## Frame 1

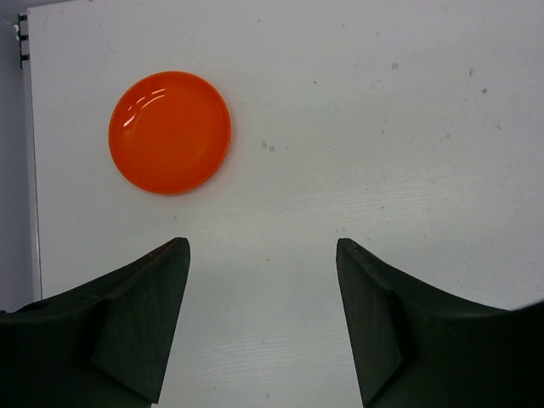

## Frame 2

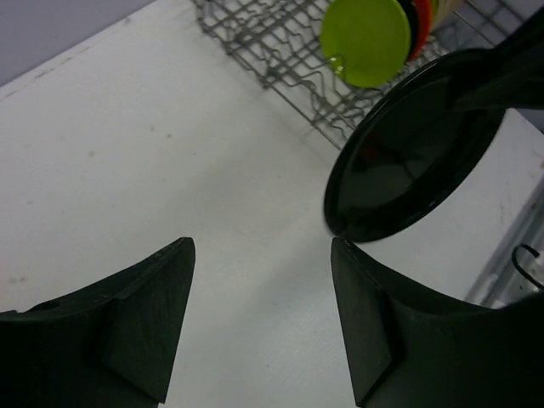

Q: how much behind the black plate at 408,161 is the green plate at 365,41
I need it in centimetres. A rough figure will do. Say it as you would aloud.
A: Twenty-seven centimetres.
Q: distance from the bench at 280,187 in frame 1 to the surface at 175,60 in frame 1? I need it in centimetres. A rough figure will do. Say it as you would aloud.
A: Twenty-one centimetres.
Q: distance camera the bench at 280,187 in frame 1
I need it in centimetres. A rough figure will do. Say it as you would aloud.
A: Thirty-nine centimetres.
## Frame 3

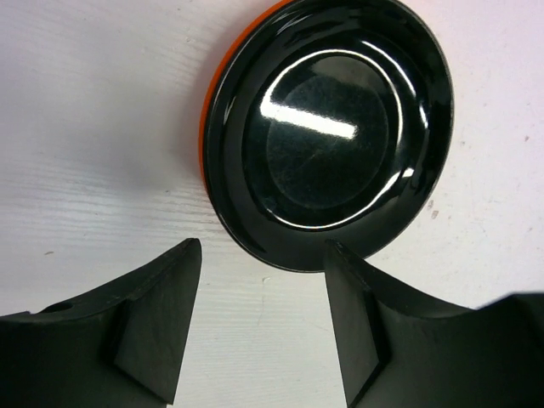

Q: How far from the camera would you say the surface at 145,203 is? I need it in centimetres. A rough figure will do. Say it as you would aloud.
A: Seventeen centimetres.
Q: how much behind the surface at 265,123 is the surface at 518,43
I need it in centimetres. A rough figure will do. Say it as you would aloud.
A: Five centimetres.
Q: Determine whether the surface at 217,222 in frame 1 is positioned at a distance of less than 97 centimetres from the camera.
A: Yes.
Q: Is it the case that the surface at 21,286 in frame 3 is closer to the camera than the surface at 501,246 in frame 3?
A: Yes.
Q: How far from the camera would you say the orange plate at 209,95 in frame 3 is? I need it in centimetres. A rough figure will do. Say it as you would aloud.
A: Fifteen centimetres.
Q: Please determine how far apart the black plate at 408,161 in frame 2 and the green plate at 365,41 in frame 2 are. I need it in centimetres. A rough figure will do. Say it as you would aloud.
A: Thirty-five centimetres.
